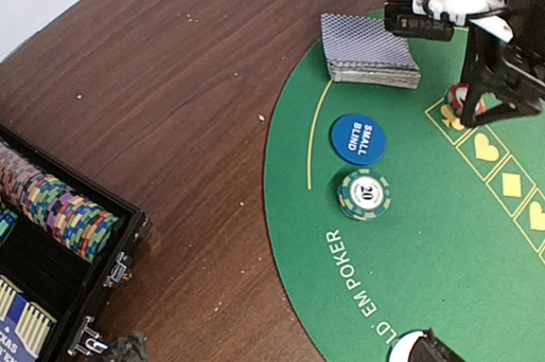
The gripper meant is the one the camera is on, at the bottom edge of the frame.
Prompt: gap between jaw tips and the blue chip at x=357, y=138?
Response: Approximately 232 millimeters.

